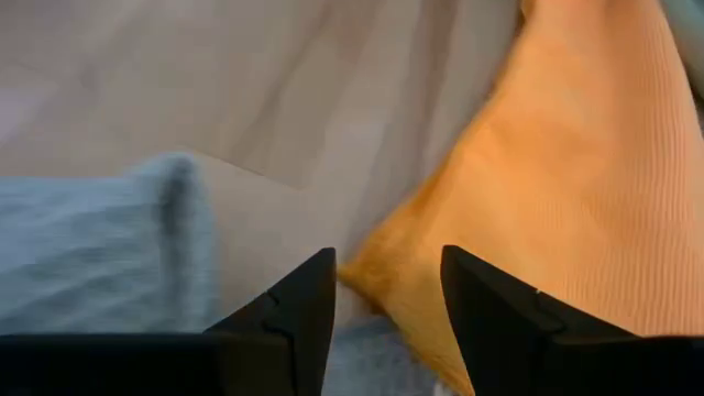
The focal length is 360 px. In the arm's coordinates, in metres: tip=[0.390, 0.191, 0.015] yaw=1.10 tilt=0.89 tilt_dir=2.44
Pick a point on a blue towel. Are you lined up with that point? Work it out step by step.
Blue towel: at (108, 241)
Going straight down, the gripper lands at: (368, 278)
Gap right in the picture ≈ -0.070 m
Gap up in the picture ≈ -0.008 m (measured parallel to the ground, though from here the point appears above the landing spot)
Picture right, in the arm's axes = (cos(yaw), sin(yaw)) = (cos(1.10), sin(1.10)) = (0.454, 0.891)
Picture up, in the arm's axes = (-sin(yaw), cos(yaw)) = (-0.891, 0.454)
Move = gap right × picture right + gap up × picture up = -0.070 × (0.454, 0.891) + (-0.008) × (-0.891, 0.454) = (-0.025, -0.066) m
Goal = tip + move = (0.390, 0.191) + (-0.025, -0.066) = (0.365, 0.125) m
Distance to move = √((-0.025)² + (-0.066)²) = 0.071 m
Lined up (within 0.02 m)? 0.071 ≥ 0.02, so no
